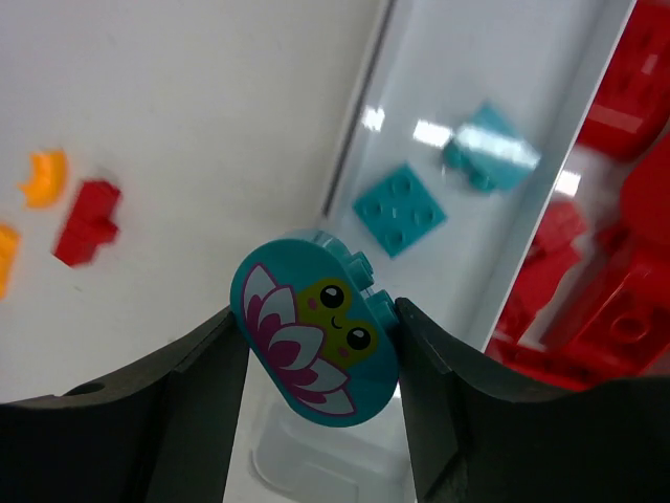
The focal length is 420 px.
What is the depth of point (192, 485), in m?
0.087
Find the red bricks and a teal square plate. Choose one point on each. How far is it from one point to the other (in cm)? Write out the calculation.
Red bricks: at (618, 314), depth ~ 16.6 cm
Teal square plate: at (398, 209), depth ~ 18.1 cm
Difference in the image plane ~ 9.8 cm
Depth difference = 18.1 - 16.6 = 1.5 cm
Total distance = sqrt(difference in the image plane**2 + depth difference**2) = sqrt(9.8**2 + 1.5**2) = 9.9 cm
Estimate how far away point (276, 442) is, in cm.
21.9
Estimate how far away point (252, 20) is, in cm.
20.5
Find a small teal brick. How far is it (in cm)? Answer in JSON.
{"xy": [489, 153], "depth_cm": 16.1}
